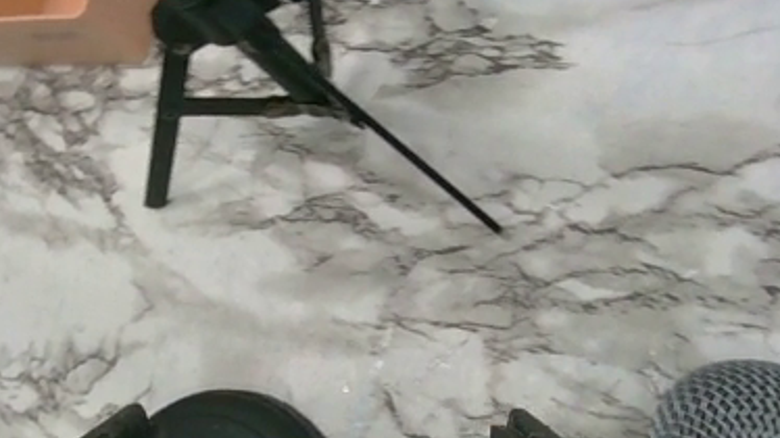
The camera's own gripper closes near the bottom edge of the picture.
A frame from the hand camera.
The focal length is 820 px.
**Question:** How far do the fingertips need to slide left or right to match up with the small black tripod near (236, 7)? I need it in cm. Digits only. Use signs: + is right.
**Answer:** -2.9

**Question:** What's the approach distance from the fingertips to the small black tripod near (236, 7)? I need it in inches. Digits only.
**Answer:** 5.9

